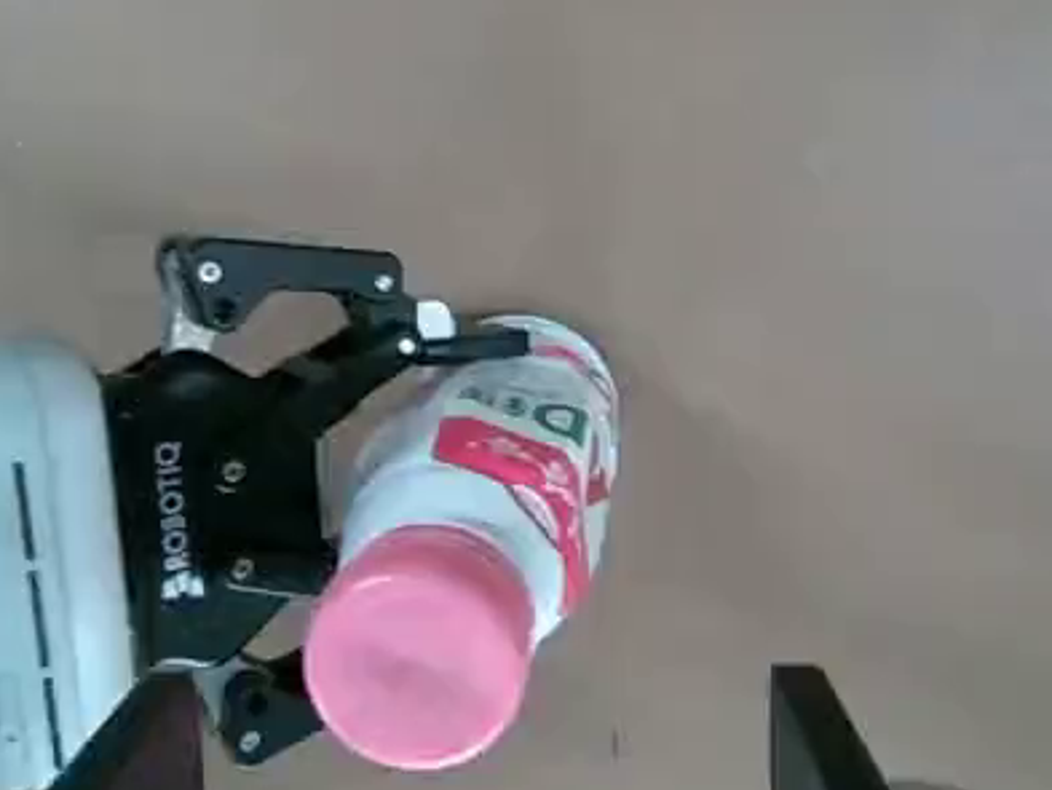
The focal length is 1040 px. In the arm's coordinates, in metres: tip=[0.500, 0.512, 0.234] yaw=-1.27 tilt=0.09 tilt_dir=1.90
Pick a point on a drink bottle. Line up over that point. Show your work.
Drink bottle: at (493, 504)
Going straight down, the gripper lands at: (513, 616)
Offset right in the image ≈ -0.007 m
Offset up in the image ≈ 0.011 m
Image right, in the arm's axes = (cos(yaw), sin(yaw)) = (cos(-1.27), sin(-1.27)) = (0.296, -0.955)
Image up, in the arm's axes = (-sin(yaw), cos(yaw)) = (0.955, 0.296)
Move = offset right × image right + offset up × image up = -0.007 × (0.296, -0.955) + 0.011 × (0.955, 0.296) = (0.008, 0.010) m
New position = tip + move = (0.500, 0.512) + (0.008, 0.010) = (0.508, 0.522) m
Length of the move = √(0.008² + 0.010²) = 0.013 m
Lined up before moving (within 0.02 m)? 0.013 < 0.02, so yes
